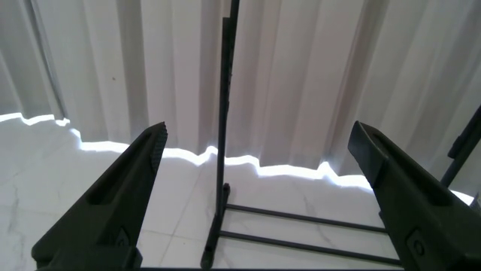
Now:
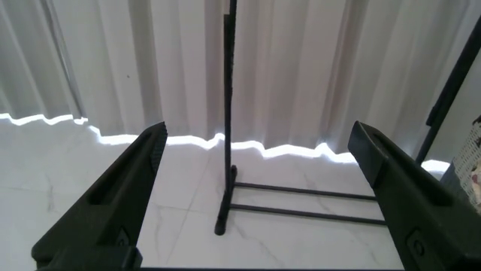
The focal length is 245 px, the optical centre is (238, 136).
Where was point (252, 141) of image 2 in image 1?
[248, 155]
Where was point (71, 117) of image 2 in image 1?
[52, 117]
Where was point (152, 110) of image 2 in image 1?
[139, 117]
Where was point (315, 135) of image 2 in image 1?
[318, 154]
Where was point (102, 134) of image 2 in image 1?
[83, 139]
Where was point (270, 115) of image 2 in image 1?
[269, 129]
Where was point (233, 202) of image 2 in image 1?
[223, 228]
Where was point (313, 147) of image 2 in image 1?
[315, 168]
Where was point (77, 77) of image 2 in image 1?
[59, 76]
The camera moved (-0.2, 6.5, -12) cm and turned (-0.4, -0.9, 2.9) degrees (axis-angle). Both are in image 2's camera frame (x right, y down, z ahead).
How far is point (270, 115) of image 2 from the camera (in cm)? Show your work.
Same point in image 1: (269, 129)
Lens distortion: small
Without the rotation = (269, 129) rotated by (0.4, 0.9, -2.9) degrees = (272, 126)
Shift in y = 126 - 115 = 11 px
Pixels from centre = 126 - 136 = -10 px
Depth = (focal length * move down - pixels from centre * move ahead) / shift = (245 * 6.5 - (-10) * (-12)) / 11 = (1592.5 - 120) / 11 = 1472.5 / 11 = 133.9 cm
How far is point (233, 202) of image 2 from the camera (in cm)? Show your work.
Same point in image 1: (223, 228)
Lens distortion: small
Without the rotation = (223, 228) rotated by (0.4, 0.9, -2.9) degrees = (232, 227)
Shift in y = 227 - 202 = 25 px
Pixels from centre = 227 - 136 = 91 px
Depth = (focal length * move down - pixels from centre * move ahead) / shift = (245 * 6.5 - 91 * (-12)) / 25 = (1592.5 - (-1092)) / 25 = 2684.5 / 25 = 107.4 cm
